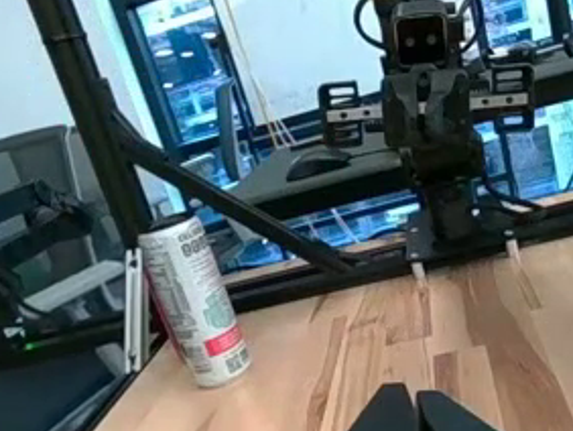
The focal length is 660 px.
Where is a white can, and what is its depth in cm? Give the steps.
Location: (192, 295)
Endpoints: (164, 218), (221, 384)
Apparent size = √((221 − 164)² + (384 − 218)²) = 176 px
Actual size ≈ 15.8 cm
Distance from the camera = focal length × actual size / apparent size = 660 × 15.8 / 176 = 59.2 cm
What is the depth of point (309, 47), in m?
3.373
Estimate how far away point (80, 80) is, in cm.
70.8
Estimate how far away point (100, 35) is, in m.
3.441
